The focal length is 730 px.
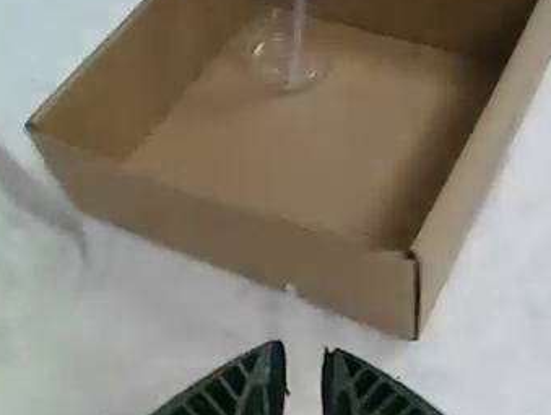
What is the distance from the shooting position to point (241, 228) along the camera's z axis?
30.3 cm

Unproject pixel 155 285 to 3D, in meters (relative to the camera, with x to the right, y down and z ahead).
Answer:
(-0.056, 0.037, 0.346)

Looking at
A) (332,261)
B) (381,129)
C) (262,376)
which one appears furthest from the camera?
(381,129)

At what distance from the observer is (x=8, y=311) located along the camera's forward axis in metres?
0.343

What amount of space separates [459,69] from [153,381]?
0.245m

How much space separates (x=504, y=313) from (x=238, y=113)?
19.0cm

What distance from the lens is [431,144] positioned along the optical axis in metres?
0.389

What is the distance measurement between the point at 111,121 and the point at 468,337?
0.677ft

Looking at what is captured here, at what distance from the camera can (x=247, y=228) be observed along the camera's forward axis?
30.0cm

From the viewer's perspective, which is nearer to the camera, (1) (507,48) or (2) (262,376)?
(2) (262,376)

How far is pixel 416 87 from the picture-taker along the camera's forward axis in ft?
1.368

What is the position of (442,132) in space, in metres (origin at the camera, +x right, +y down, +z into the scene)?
(0.090, -0.040, 0.393)

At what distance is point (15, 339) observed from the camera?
1.096 ft

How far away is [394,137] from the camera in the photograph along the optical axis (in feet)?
1.297

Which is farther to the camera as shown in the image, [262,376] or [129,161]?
[129,161]

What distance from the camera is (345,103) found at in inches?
16.34

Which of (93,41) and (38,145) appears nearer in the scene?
(38,145)

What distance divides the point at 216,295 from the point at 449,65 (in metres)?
0.196

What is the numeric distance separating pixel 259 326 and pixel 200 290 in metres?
0.035

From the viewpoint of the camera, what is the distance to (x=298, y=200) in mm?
375

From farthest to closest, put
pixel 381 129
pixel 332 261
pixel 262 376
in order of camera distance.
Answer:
pixel 381 129 → pixel 332 261 → pixel 262 376

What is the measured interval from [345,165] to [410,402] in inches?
10.91

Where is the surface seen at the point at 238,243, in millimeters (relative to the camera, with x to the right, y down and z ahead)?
(-16, 15, 317)
